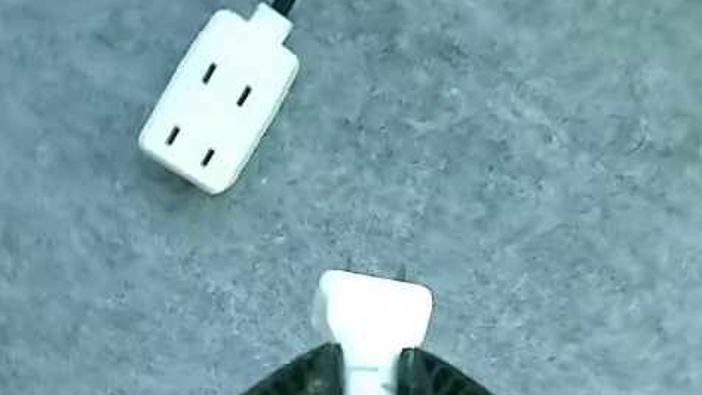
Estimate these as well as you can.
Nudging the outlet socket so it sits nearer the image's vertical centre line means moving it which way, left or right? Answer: right
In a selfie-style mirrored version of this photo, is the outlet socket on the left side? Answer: no
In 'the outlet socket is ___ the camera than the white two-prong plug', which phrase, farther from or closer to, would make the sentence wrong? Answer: closer to
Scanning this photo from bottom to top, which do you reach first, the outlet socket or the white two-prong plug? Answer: the white two-prong plug
